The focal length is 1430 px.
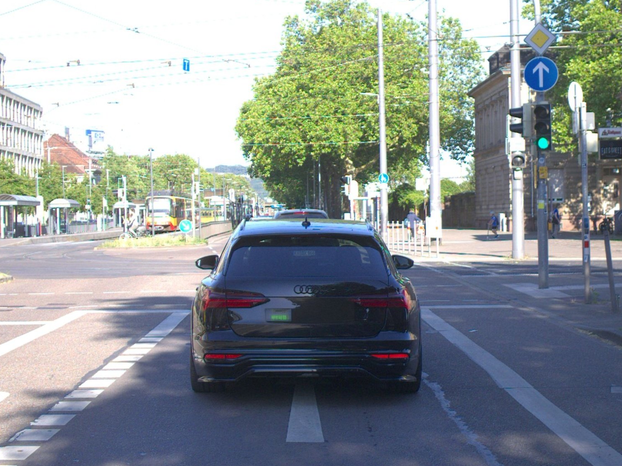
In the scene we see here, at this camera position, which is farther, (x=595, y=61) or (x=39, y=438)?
(x=595, y=61)

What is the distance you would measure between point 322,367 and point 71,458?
7.23ft

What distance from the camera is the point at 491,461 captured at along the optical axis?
8.81m

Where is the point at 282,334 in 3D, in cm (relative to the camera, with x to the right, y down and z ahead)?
(-21, 74, 1049)

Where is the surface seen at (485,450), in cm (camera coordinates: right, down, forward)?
(113, 140, 926)

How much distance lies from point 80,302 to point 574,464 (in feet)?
53.9

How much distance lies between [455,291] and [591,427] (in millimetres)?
15415

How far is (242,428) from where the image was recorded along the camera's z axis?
398 inches

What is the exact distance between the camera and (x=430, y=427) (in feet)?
33.4

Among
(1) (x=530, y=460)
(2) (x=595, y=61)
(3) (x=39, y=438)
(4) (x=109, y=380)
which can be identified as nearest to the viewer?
(1) (x=530, y=460)

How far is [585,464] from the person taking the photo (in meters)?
8.65

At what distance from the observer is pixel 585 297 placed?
2291 centimetres

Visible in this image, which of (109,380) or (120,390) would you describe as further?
(109,380)

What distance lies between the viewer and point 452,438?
10.1 m

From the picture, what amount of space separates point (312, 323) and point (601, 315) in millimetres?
9610

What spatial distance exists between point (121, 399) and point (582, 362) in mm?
4950

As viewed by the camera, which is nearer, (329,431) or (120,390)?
(329,431)

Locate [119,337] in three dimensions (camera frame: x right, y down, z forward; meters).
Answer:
(-2.28, 1.24, 17.04)

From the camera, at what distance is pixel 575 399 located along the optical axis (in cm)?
1146

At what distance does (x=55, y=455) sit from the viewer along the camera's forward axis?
29.5 feet

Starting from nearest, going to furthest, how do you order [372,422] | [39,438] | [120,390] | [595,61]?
1. [39,438]
2. [372,422]
3. [120,390]
4. [595,61]

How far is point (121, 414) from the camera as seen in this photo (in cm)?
1069

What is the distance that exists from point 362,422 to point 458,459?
1.51 meters
